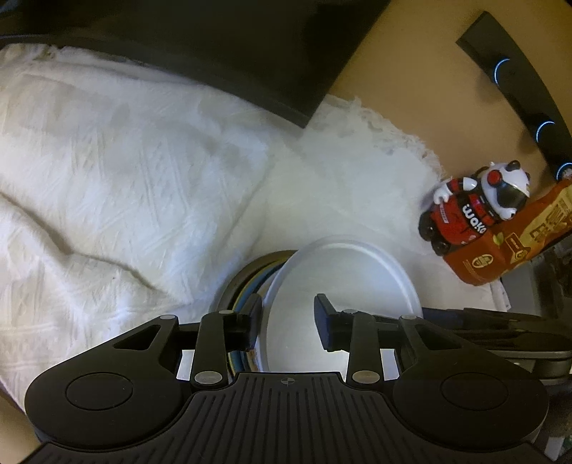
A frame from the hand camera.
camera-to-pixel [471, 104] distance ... 13 in
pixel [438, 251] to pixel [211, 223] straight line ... 18 in
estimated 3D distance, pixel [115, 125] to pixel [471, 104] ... 21 in
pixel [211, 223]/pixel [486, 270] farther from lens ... Pixel [486, 270]
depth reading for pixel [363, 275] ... 8 in
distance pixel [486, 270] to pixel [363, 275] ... 17 in
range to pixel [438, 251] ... 19 in
